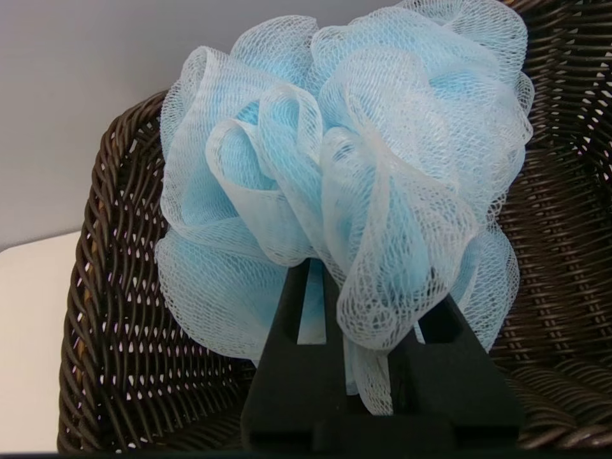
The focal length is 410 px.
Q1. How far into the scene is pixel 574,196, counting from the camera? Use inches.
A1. ~9.2 inches

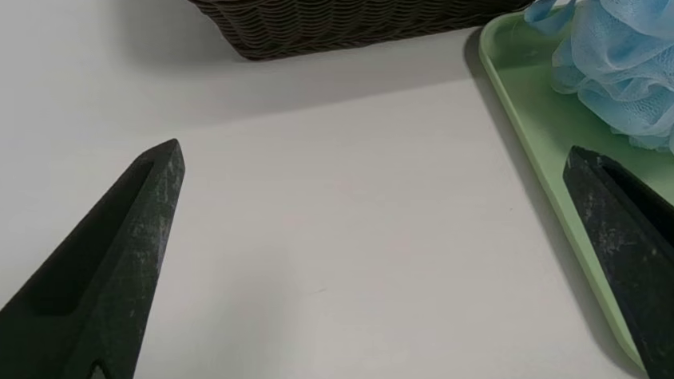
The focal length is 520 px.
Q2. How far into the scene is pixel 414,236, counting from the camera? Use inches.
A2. ~12.1 inches

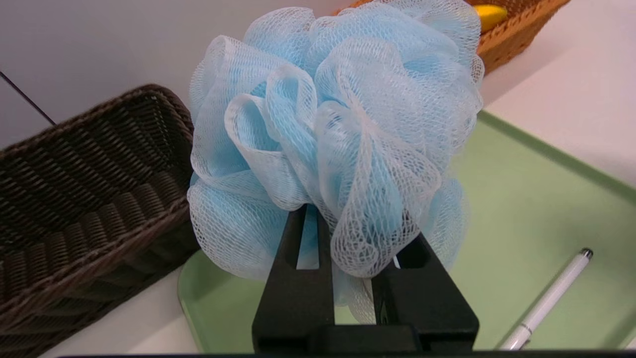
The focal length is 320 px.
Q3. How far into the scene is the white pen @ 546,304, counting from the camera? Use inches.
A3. ~9.3 inches

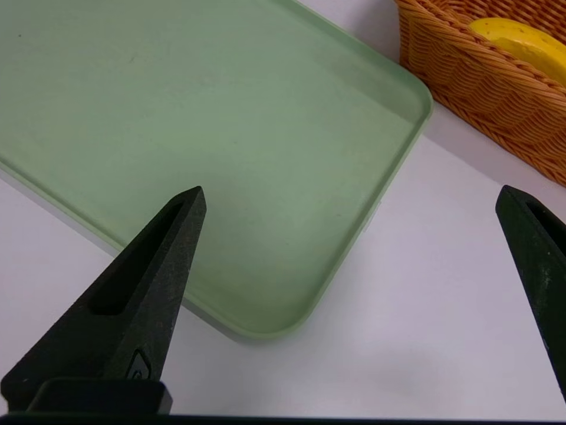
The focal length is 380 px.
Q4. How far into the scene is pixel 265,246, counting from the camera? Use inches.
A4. ~10.1 inches

